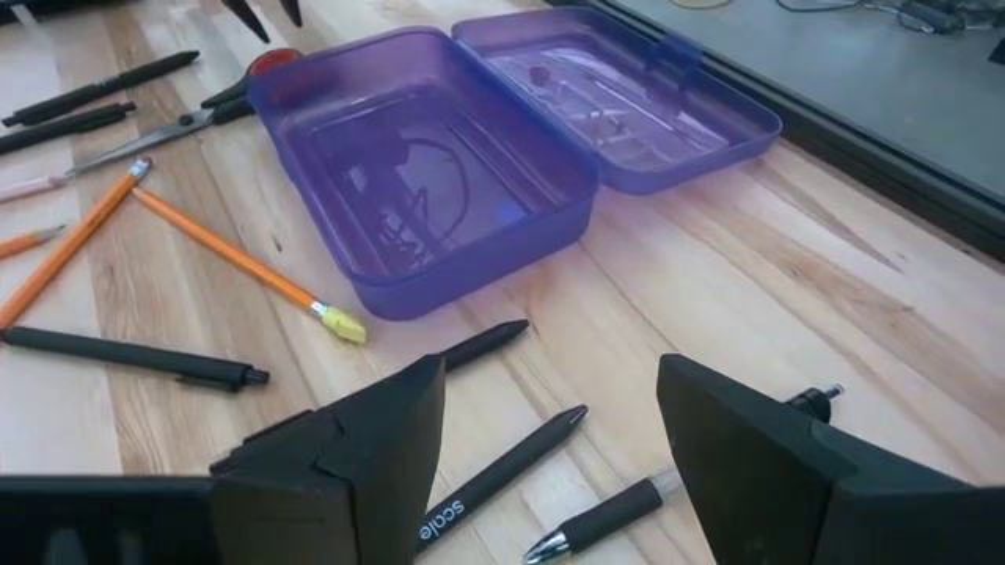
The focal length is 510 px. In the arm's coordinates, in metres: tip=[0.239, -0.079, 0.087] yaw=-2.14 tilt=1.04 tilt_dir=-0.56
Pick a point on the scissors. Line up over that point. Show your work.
Scissors: pixel (225, 107)
Going straight down, the gripper lands at: (539, 514)
Error right in the image ≈ -0.214 m
Error up in the image ≈ 0.274 m
Image right, in the arm's axes = (cos(yaw), sin(yaw)) = (cos(-2.14), sin(-2.14)) = (-0.539, -0.842)
Image up, in the arm's axes = (-sin(yaw), cos(yaw)) = (0.842, -0.539)
Move = error right · image right + error up · image up = -0.214 · (-0.539, -0.842) + 0.274 · (0.842, -0.539) = (0.346, 0.033) m
Target = tip + move = (0.239, -0.079) + (0.346, 0.033) = (0.585, -0.046) m
Length of the move = √(0.346² + 0.033²) = 0.348 m
Lined up to begin with (within 0.02 m)? 0.348 ≥ 0.02, so no
